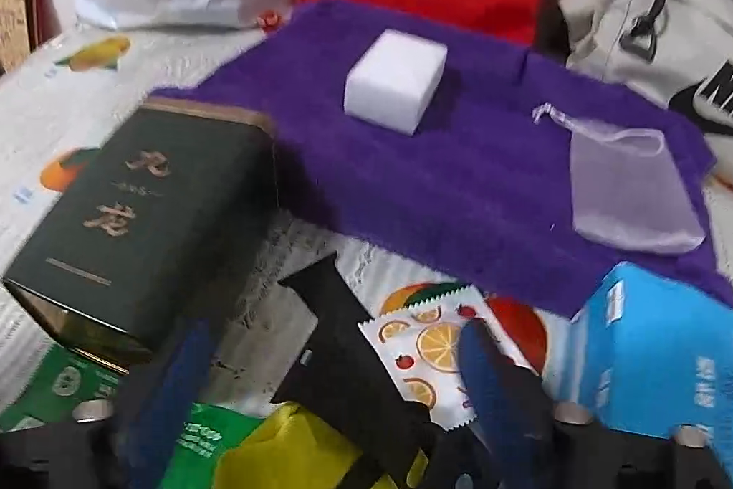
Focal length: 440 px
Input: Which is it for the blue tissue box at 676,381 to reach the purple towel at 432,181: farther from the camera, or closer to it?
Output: Farther.
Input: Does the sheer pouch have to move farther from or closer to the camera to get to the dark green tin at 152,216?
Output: Closer.
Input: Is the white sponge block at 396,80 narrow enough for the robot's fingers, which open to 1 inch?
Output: No.
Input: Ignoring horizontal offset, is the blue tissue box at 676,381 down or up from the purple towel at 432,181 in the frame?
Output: Down.
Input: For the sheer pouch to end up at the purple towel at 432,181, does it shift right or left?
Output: Left.
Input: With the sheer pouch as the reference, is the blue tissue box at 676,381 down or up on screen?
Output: Down.
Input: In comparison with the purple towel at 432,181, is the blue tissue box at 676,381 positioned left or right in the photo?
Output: Right.
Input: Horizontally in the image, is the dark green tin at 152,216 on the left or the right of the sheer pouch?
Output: Left.
